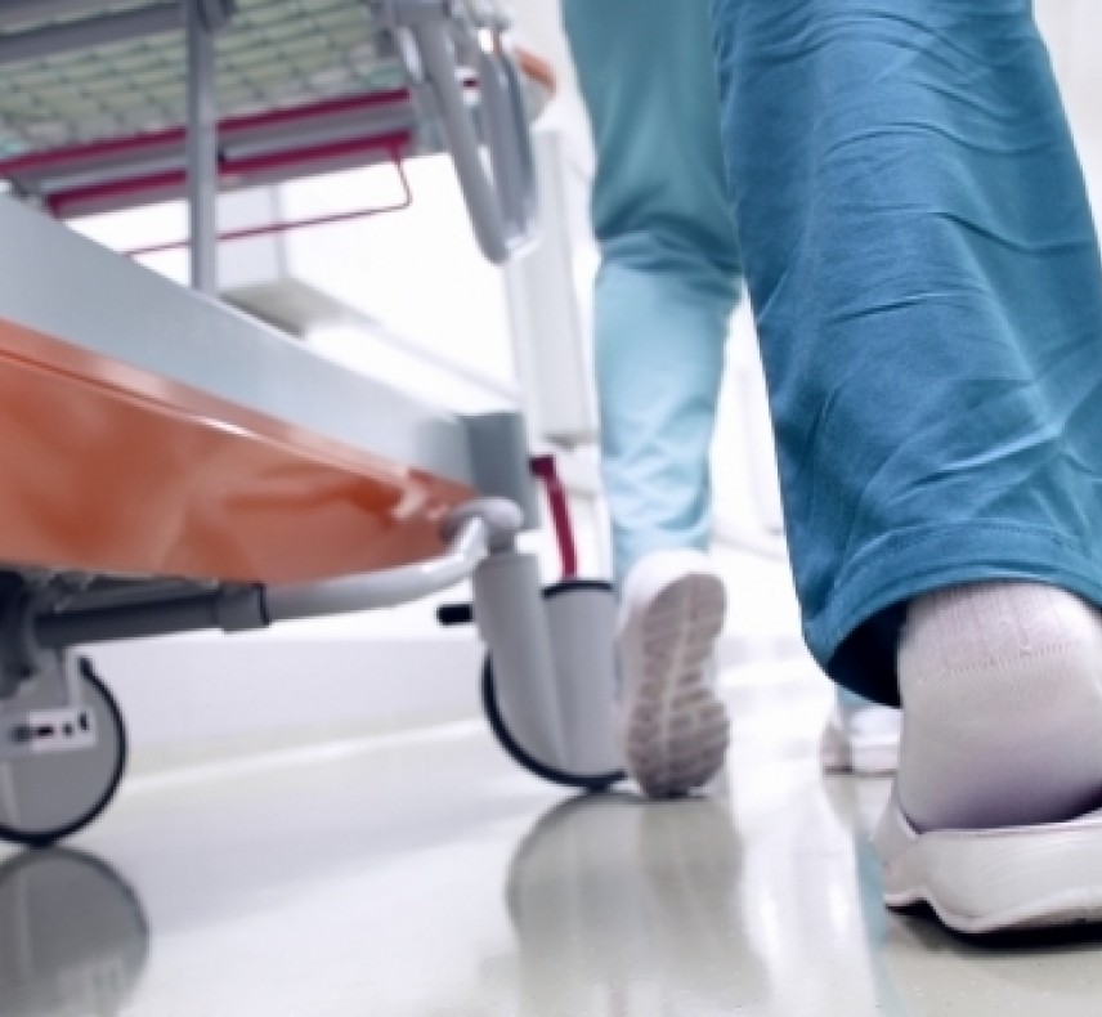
- Before the grasp: does the black rubber wheel at pixel column 513, row 744 fit within a 0.1 meters grip aperture? Return JSON.
- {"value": false}
- Measure the straight-line distance from the white sneaker at pixel column 672, row 672 to the white metal tubing at pixel column 384, row 581. I need it in m. Return JSON.
- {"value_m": 0.30}
- For a two-finger grasp, how wide is the white metal tubing at pixel column 384, row 581, in m? Return JSON.
- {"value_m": 0.03}
- Which is the far one, the white sneaker at pixel column 672, row 672 or the black rubber wheel at pixel column 513, row 744? Return JSON.
- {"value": "black rubber wheel"}
